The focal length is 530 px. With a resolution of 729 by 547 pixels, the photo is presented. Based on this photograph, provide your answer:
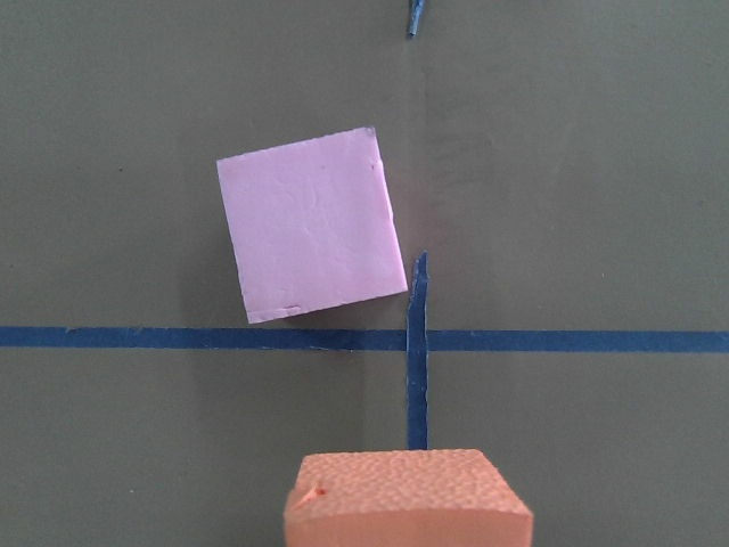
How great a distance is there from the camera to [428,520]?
0.380ft

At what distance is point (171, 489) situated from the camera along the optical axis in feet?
0.82

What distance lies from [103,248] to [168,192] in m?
0.04

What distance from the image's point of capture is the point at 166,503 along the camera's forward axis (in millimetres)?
250

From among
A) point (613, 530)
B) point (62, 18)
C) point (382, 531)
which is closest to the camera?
point (382, 531)

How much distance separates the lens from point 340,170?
0.642 feet

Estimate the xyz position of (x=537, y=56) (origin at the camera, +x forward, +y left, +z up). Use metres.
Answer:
(0.256, -0.083, 0.106)

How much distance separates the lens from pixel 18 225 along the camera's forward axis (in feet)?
0.85

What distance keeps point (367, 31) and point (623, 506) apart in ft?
0.84

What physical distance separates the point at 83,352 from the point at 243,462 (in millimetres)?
93

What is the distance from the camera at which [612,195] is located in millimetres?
251

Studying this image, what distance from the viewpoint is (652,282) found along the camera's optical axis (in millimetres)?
249

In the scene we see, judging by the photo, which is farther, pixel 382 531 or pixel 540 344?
pixel 540 344

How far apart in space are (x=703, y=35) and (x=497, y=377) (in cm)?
19.3

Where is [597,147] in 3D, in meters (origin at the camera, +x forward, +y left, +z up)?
(0.252, -0.111, 0.061)

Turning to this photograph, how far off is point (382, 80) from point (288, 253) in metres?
0.11

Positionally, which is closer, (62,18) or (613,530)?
(613,530)

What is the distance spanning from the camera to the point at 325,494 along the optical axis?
12.5cm

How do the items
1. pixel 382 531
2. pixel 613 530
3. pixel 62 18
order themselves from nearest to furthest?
1. pixel 382 531
2. pixel 613 530
3. pixel 62 18

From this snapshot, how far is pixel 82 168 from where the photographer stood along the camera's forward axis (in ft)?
0.85

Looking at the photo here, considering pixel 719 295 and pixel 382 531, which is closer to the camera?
pixel 382 531

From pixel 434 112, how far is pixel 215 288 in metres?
0.14

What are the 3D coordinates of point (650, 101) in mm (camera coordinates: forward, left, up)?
(253, -137, 83)
